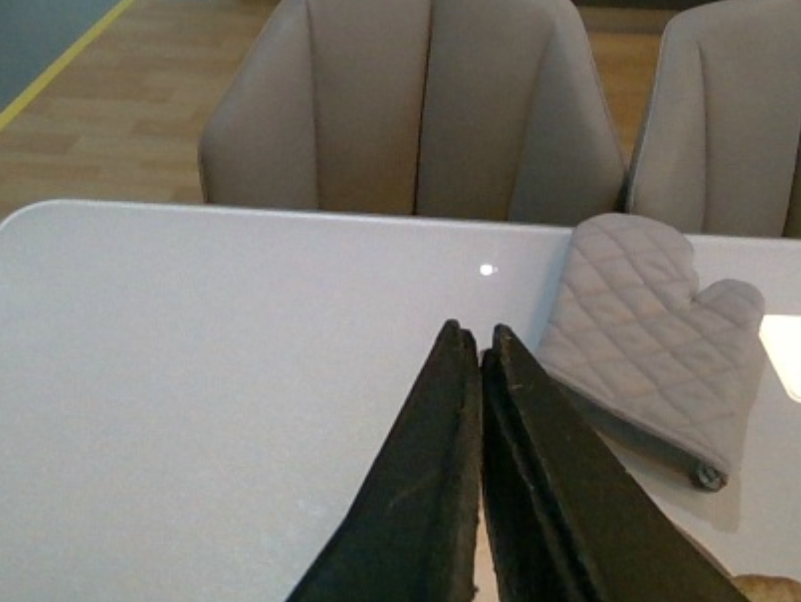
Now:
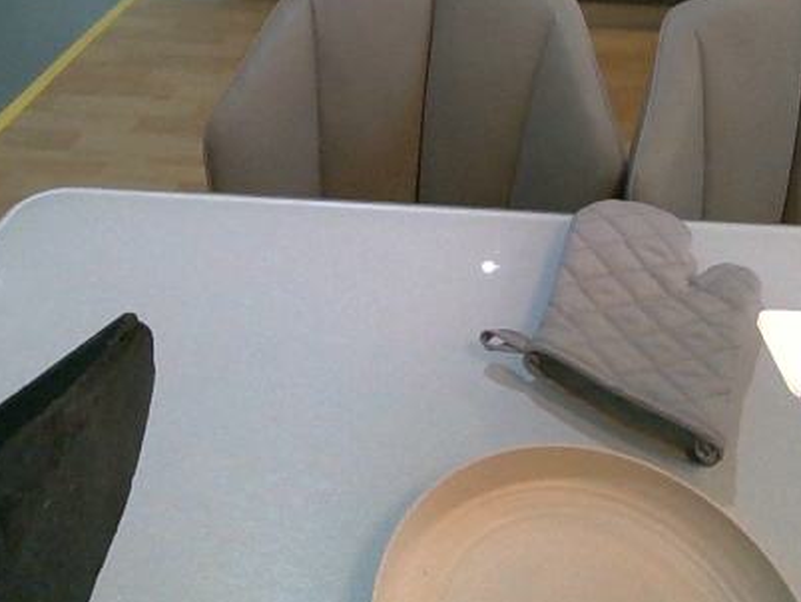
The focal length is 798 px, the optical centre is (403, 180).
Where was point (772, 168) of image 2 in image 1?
[774, 179]
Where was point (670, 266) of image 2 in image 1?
[672, 282]
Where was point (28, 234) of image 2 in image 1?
[20, 247]
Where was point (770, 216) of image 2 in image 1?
[772, 228]
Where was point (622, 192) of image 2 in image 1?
[623, 203]
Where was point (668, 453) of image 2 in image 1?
[670, 477]
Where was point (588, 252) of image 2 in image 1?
[589, 267]
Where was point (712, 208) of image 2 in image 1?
[713, 220]
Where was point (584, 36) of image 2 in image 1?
[584, 45]
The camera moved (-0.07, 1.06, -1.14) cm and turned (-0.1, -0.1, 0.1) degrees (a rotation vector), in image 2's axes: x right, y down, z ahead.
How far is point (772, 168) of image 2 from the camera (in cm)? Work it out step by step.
In image 1: (774, 179)
Lens distortion: small
With the camera's turn undone = (774, 179) rotated by (0.1, 0.1, -0.1) degrees = (776, 177)
Disparity in y = 177 - 168 = 9 px, too small to triangulate
Depth by eye: about 89.3 cm
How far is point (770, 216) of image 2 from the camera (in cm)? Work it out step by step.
In image 1: (772, 228)
Lens distortion: small
With the camera's turn undone = (772, 228) rotated by (0.1, 0.1, -0.1) degrees = (774, 226)
Disparity in y = 226 - 216 = 10 px
Pixels from centre = 226 - 180 = 46 px
Depth = (focal length * move down - pixels from centre * move ahead) / disparity = (798 * 1.06 - 46 * (-1.14)) / 10 = (845.88 - (-52.44)) / 10 = 898.32 / 10 = 89.8 cm
